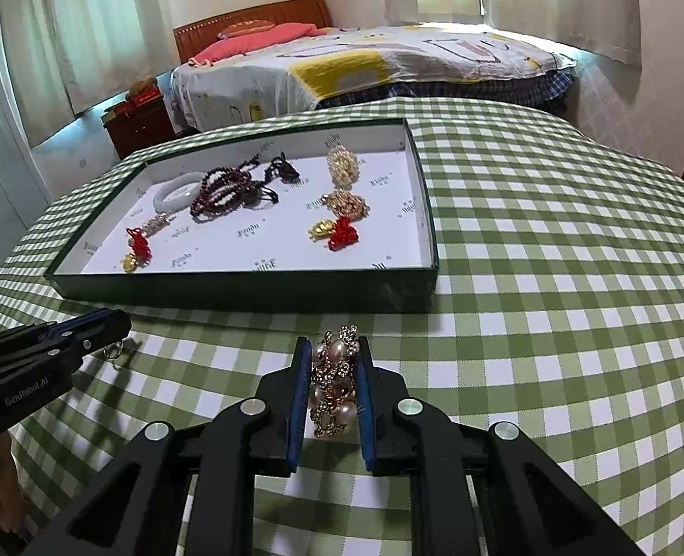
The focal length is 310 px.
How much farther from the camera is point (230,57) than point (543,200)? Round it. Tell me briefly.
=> Measured from the camera, point (230,57) sits behind point (543,200) by 127 centimeters.
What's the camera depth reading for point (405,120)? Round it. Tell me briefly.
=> The depth of point (405,120) is 28 centimeters.
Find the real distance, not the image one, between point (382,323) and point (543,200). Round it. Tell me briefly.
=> The real-world distance between point (382,323) and point (543,200) is approximately 19 centimeters.
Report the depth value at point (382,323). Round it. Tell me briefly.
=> From where the picture was taken, point (382,323) is about 17 centimeters away.
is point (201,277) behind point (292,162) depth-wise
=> no
